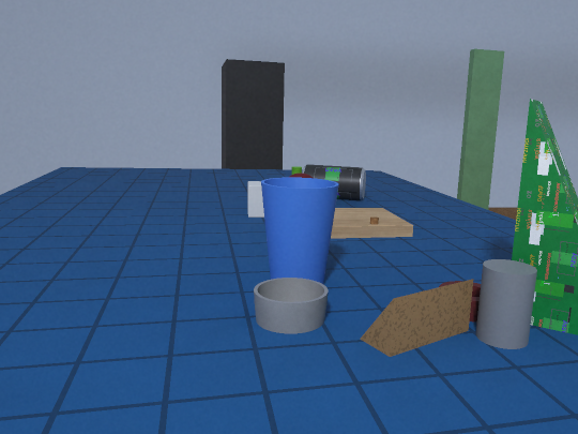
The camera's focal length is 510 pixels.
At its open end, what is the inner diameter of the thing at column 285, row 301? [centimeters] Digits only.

5.6

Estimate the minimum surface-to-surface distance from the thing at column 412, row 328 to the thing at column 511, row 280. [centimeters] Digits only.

0.6

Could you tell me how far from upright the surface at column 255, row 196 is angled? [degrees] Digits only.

0

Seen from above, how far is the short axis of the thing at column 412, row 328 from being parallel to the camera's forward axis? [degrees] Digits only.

31

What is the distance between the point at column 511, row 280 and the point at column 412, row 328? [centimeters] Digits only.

8.2

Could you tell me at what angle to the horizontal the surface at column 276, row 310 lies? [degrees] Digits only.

86

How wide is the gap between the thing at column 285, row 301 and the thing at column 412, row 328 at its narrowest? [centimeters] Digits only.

3.7

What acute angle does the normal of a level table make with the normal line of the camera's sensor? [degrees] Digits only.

78

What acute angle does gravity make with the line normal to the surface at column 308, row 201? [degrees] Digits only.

84

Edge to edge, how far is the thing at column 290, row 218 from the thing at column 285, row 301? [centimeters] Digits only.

2.8

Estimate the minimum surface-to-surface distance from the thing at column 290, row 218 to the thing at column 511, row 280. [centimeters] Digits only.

15.0

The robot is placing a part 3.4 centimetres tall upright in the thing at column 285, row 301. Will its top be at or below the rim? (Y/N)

N

